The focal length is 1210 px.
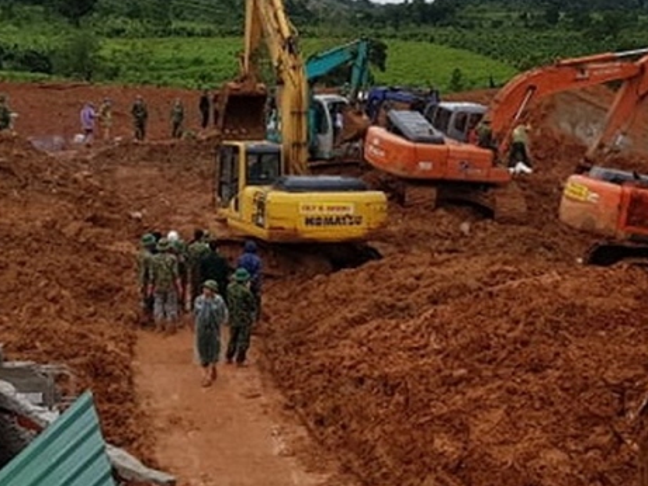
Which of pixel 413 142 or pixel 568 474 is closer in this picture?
pixel 568 474

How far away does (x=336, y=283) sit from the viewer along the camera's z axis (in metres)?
17.3

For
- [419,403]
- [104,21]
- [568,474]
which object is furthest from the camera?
[104,21]

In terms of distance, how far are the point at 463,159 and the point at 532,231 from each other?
1.79 meters

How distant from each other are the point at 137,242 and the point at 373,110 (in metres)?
11.3

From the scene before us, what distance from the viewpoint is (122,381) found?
46.7 feet

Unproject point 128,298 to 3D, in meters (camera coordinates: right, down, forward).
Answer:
(-2.92, 0.83, 17.96)

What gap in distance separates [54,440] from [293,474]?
743 cm

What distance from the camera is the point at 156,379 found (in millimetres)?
14703

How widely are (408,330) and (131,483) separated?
9.03 metres

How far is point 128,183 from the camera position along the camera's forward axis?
28026 millimetres

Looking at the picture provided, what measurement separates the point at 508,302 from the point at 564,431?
3106 mm

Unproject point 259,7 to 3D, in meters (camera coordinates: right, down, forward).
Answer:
(-1.39, -5.06, 25.79)

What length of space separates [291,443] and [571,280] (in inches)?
165

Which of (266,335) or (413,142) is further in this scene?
(413,142)

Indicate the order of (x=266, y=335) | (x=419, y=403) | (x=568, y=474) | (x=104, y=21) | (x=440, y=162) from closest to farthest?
(x=568, y=474) → (x=419, y=403) → (x=266, y=335) → (x=440, y=162) → (x=104, y=21)

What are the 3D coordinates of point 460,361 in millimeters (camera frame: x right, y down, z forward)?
(1452, 1269, 13195)

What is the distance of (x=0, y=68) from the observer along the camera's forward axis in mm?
50801

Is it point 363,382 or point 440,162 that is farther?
point 440,162

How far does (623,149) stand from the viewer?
3207 centimetres

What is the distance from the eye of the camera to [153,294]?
55.0ft

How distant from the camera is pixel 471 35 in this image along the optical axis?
7438 cm

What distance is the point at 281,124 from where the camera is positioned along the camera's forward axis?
2276cm
